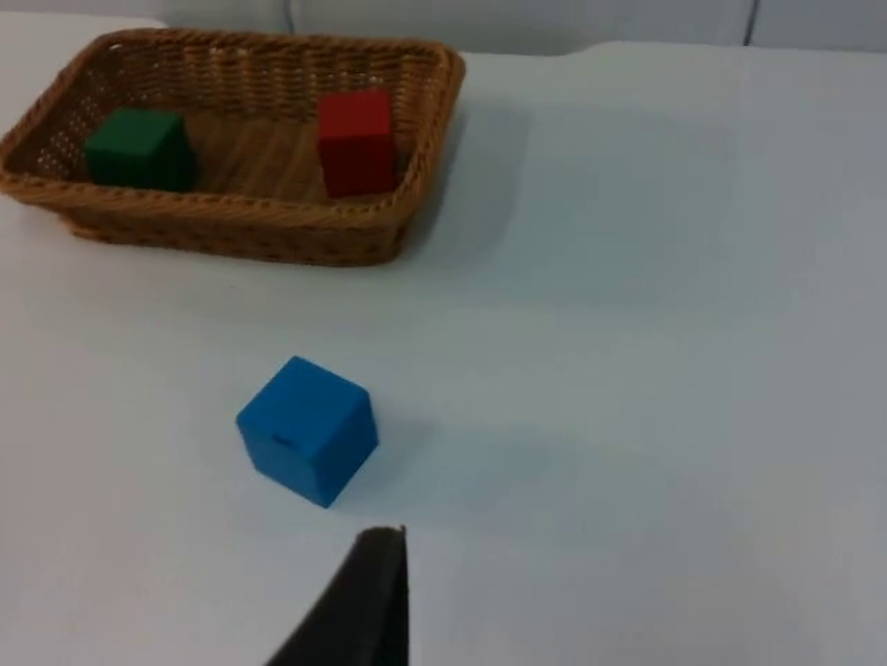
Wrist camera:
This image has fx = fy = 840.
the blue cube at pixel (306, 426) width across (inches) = 2.6
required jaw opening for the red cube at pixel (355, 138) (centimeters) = 4.9
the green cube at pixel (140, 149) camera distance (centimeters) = 55.5
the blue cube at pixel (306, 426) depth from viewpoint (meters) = 0.420
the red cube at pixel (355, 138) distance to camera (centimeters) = 55.0
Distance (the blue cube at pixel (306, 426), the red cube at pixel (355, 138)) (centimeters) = 22.0
